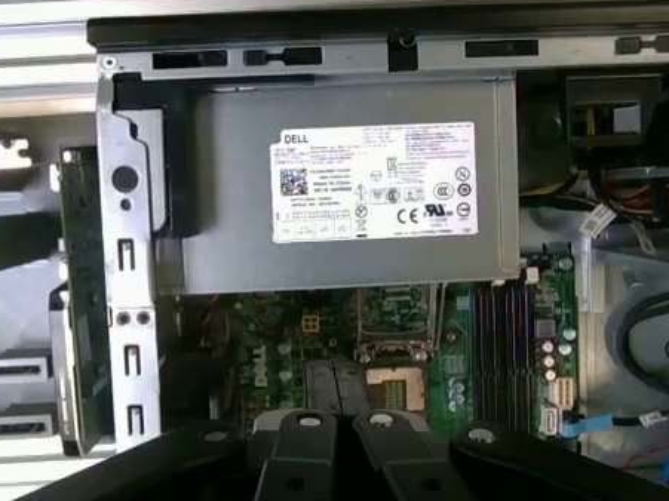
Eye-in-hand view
- What is the distance between the camera and the point at (82, 464), in centimetres? Number only.
= 38.0
- how far past the point at (430, 236) is the point at (537, 105), depth-wise
Answer in centimetres. Number only.
= 15.1
- For this photo, is the point at (318, 387) or the point at (82, 186) closer to the camera?
= point at (318, 387)
- What is the true 3D distance from the point at (82, 464) to the point at (537, 105), in centimetres? Number only.
= 37.7
- depth of the point at (545, 184)
Answer in centimetres. Number only.
= 37.7
